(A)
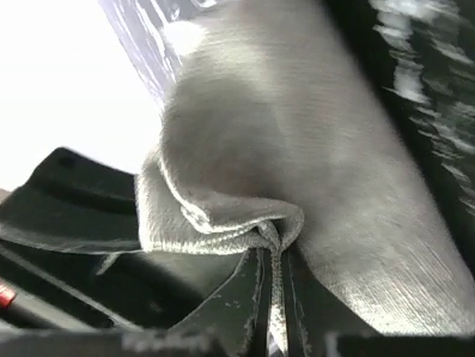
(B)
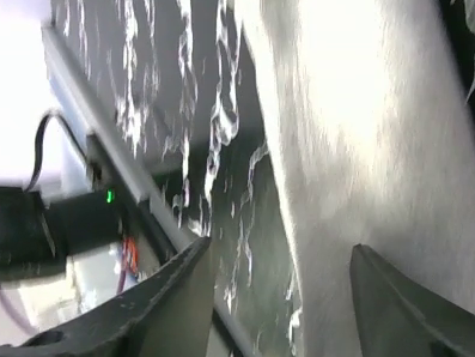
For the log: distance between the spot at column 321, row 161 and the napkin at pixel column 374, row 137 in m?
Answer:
0.028
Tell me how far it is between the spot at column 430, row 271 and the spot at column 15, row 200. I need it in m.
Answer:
0.389
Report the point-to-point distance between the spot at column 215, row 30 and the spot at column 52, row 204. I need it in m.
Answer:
0.277
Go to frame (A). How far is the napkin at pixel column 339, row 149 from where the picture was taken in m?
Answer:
0.121
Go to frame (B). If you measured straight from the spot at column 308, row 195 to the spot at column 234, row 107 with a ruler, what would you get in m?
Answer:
0.100
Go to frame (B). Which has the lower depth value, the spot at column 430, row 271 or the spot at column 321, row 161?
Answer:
spot at column 430, row 271
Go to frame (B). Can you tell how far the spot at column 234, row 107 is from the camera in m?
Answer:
0.256
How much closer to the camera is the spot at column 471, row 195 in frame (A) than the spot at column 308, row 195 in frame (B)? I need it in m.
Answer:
0.060
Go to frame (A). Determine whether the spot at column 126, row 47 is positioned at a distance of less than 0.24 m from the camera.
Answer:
no
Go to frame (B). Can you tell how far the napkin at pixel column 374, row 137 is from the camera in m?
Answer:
0.137
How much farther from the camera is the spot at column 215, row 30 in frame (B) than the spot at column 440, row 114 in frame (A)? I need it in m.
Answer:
0.148
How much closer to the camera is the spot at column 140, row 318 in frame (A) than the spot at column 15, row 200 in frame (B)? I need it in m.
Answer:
0.267
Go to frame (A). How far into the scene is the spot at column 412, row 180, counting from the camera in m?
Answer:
0.122
